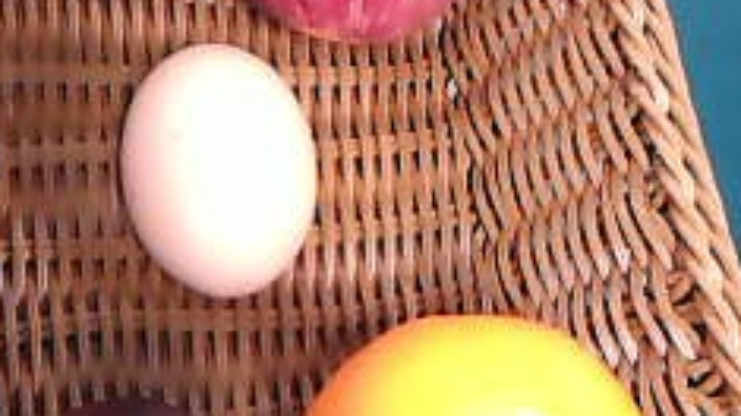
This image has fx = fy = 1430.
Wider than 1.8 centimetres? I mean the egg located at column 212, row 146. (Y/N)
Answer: Y
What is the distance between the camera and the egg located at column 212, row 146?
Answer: 307 millimetres, roughly.
